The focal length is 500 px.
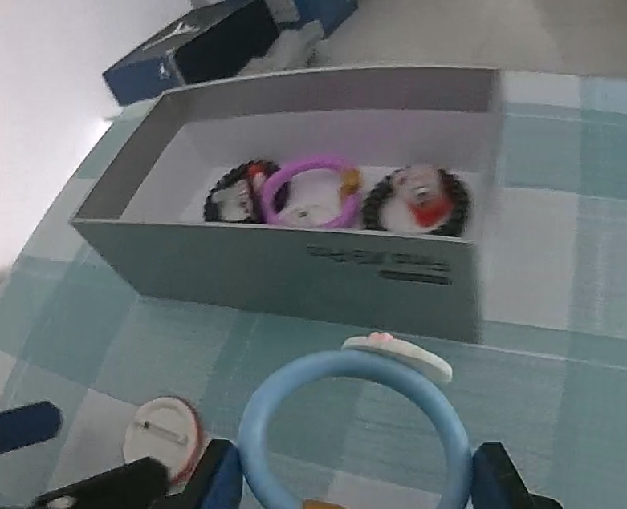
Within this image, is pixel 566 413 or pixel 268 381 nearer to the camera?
pixel 268 381

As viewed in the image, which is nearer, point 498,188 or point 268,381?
point 268,381

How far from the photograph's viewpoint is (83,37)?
991 millimetres

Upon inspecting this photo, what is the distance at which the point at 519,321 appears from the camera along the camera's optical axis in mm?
182

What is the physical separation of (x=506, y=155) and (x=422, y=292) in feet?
0.38

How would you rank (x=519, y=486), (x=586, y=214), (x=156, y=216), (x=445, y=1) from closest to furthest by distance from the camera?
(x=519, y=486) → (x=586, y=214) → (x=156, y=216) → (x=445, y=1)

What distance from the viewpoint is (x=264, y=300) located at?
0.700 feet

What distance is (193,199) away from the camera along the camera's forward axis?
11.41 inches

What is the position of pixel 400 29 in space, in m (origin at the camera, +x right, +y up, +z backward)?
(0.226, 0.637, -1.269)

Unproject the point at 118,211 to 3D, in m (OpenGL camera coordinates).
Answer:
(-0.100, 0.024, -0.241)

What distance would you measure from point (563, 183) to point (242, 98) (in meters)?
0.17

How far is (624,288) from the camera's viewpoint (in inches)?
6.81

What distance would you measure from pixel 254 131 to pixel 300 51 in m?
0.96

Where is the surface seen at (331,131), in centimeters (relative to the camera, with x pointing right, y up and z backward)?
(0.8, 6.3, -24.9)

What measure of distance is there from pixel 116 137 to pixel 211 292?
0.23 metres

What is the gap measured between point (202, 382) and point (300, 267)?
3.02 inches

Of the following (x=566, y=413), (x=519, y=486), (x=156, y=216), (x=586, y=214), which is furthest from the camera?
(x=156, y=216)

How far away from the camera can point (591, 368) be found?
159 millimetres

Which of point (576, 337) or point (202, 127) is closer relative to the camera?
point (576, 337)

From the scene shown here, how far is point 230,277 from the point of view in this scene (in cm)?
20.6

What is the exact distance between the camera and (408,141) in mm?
235

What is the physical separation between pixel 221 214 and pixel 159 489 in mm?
155

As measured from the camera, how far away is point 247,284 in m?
0.20
